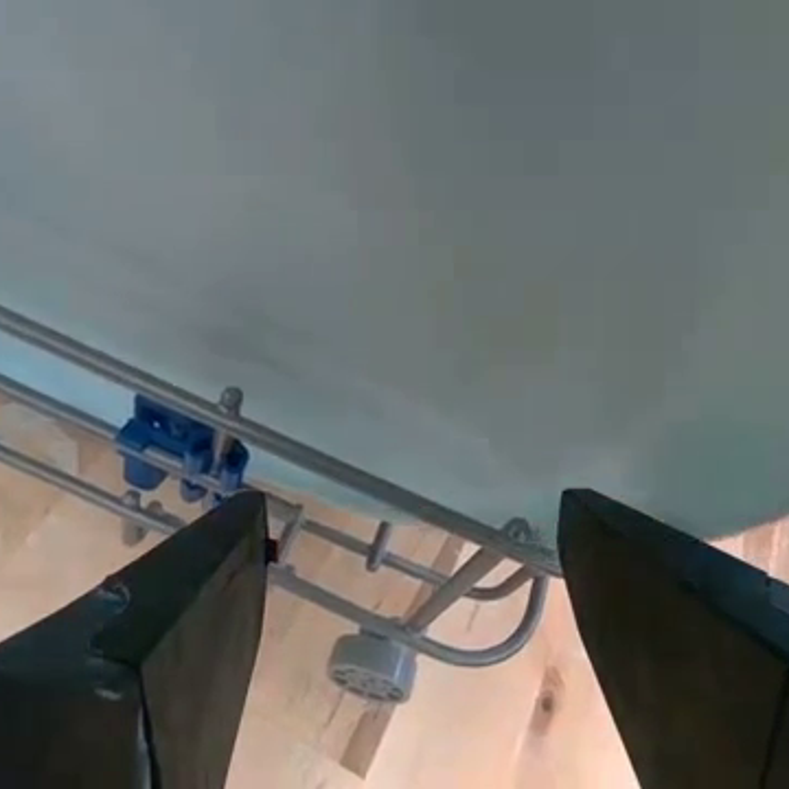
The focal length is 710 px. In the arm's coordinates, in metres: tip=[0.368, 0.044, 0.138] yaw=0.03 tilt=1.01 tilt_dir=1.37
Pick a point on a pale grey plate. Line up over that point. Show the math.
Pale grey plate: pixel (371, 198)
Spot straight below the gripper: (235, 715)
Error right in the picture: about -0.019 m, ignoring height (the point only appears right of the landing spot because of the viewpoint)
Error up in the picture: about 0.032 m
Picture right, in the arm's axes = (cos(yaw), sin(yaw)) = (cos(0.03), sin(0.03)) = (1.000, 0.030)
Picture up, in the arm's axes = (-sin(yaw), cos(yaw)) = (-0.030, 1.000)
Move = error right * picture right + error up * picture up = -0.019 * (1.000, 0.030) + 0.032 * (-0.030, 1.000) = (-0.020, 0.031) m
New position = tip + move = (0.368, 0.044) + (-0.020, 0.031) = (0.348, 0.075) m
Distance to move = sqrt((-0.020)^2 + 0.031^2) = 0.037 m
Lined up to begin with (within 0.02 m)? 0.037 >= 0.02, so no
